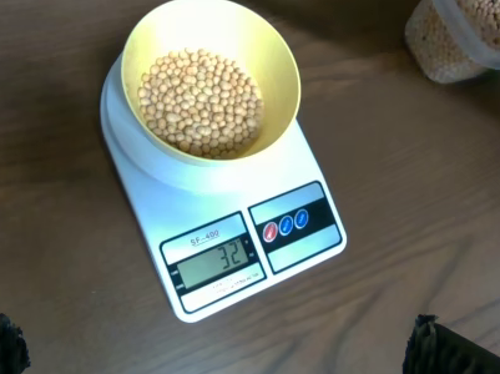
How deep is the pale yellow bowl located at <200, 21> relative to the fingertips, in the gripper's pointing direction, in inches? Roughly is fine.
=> 9 inches along the approach axis.
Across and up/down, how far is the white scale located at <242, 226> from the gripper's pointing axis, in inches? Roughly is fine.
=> Move 1 inch to the right and 3 inches down.
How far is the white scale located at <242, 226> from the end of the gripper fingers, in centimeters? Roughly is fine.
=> 21 centimeters, roughly.
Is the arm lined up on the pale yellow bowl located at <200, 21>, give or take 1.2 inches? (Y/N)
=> N
